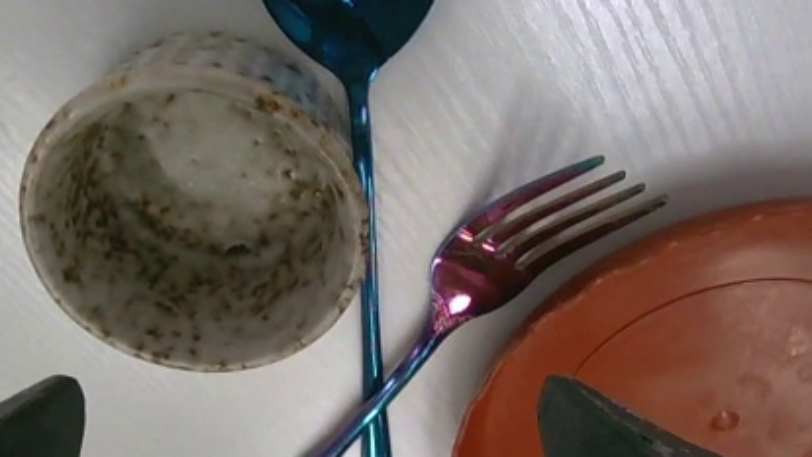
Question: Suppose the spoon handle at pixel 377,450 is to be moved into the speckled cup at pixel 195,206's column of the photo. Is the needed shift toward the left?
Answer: yes

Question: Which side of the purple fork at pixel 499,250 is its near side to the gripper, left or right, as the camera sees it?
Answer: left

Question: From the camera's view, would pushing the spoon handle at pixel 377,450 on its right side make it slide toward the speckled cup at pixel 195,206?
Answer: yes

